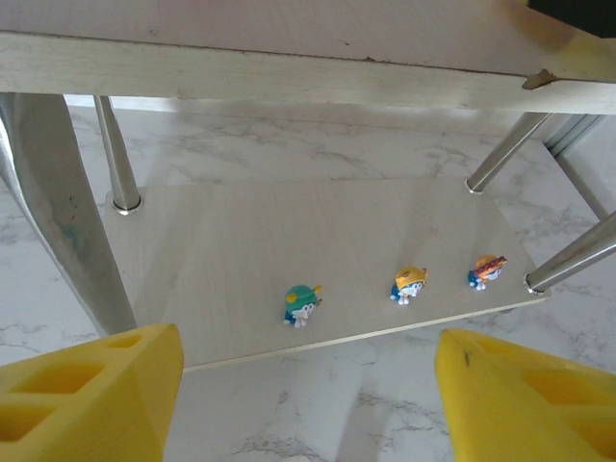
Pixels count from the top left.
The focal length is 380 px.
The gap between the jaw tips and the slanting metal leg at pixel <41, 167> is about 104 millimeters.
For the fingers to line up with the small teal plastic figurine at pixel <302, 300>, the hand should shift 8 millimeters to the left.
From the viewpoint of this photo, the small teal plastic figurine at pixel <302, 300> is 329 millimeters away.
